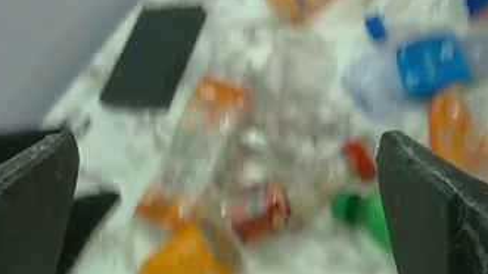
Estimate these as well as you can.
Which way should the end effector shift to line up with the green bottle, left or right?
right
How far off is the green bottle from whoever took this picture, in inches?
19.9
